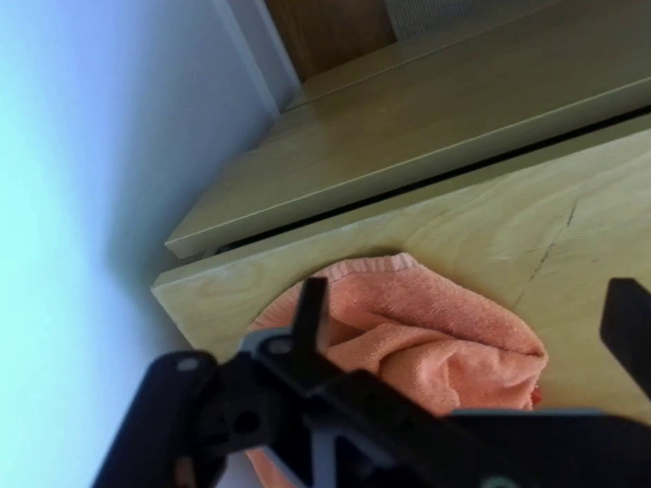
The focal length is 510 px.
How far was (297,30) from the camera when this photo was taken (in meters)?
1.003

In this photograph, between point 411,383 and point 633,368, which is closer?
point 633,368

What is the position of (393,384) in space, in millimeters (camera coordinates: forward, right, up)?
(372, 50, -103)

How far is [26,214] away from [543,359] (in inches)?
16.31

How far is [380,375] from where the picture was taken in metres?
0.379

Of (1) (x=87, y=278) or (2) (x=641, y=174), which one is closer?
(2) (x=641, y=174)

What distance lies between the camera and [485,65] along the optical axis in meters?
0.521

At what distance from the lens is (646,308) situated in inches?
5.06

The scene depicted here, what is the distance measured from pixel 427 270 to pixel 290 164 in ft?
0.614

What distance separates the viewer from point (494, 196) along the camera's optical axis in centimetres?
34.8

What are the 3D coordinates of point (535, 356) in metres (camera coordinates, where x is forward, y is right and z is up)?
(0.404, 0.172, -0.092)

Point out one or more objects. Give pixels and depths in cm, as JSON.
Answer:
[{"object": "cloth", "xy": [433, 326], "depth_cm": 39.0}]

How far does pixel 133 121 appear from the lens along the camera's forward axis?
1.751ft

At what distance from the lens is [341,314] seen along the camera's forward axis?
1.285 ft

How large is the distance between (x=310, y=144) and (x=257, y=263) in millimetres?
182

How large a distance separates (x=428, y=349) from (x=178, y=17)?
542 millimetres

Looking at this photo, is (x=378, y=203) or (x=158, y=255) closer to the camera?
(x=378, y=203)

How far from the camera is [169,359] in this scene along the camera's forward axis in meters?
0.110
